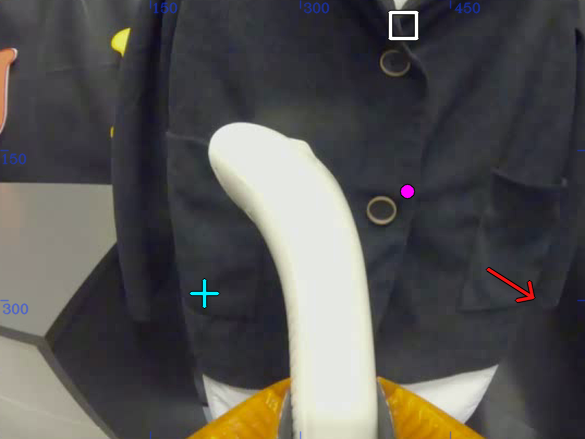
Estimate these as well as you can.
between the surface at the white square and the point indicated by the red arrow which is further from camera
the point indicated by the red arrow
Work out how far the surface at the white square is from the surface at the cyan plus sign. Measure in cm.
about 27.3 cm
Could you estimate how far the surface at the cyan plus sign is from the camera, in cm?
about 26.4 cm
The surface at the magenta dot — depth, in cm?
about 24.0 cm
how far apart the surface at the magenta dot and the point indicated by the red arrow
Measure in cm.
about 22.0 cm
